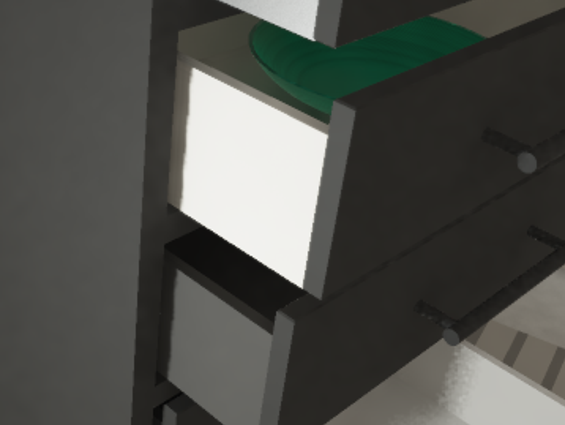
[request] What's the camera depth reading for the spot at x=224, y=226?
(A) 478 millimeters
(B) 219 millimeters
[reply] (A) 478 millimeters
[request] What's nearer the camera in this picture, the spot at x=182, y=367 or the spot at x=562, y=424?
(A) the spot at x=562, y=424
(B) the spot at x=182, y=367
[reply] (B) the spot at x=182, y=367
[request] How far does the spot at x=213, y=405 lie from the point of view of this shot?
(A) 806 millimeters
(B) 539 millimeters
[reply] (B) 539 millimeters
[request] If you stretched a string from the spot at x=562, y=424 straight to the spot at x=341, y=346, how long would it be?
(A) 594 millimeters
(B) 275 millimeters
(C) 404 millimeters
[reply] (C) 404 millimeters
